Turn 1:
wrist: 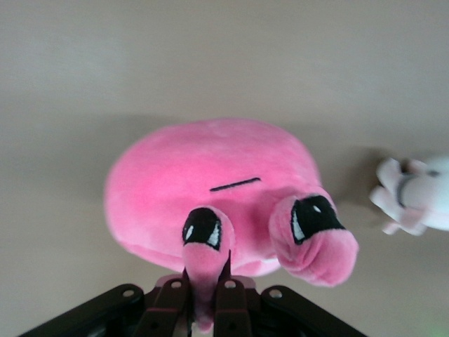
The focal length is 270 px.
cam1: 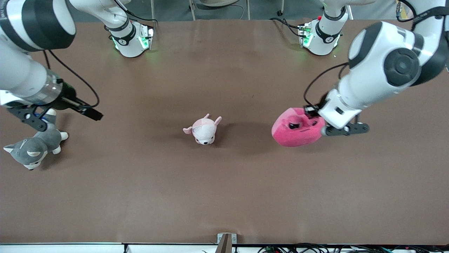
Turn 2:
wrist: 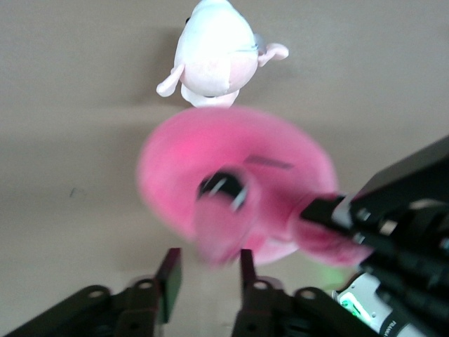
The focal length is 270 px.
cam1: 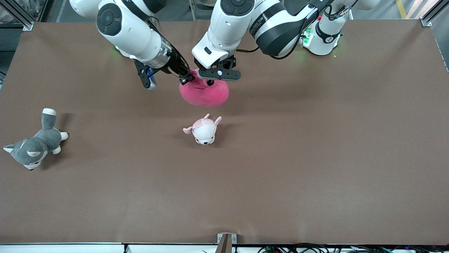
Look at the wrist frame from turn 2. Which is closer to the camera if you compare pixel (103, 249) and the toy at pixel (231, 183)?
The toy at pixel (231, 183).
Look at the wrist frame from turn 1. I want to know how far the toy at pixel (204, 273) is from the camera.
12.4 cm.
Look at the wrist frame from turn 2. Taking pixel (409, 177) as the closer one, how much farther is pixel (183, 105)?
30.0 cm.
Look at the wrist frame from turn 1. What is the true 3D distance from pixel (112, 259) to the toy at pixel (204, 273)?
46.8 cm.
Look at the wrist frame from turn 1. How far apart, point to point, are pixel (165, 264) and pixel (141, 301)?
8.0 cm.
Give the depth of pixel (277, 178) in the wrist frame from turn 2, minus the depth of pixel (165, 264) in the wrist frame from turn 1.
6.5 cm.
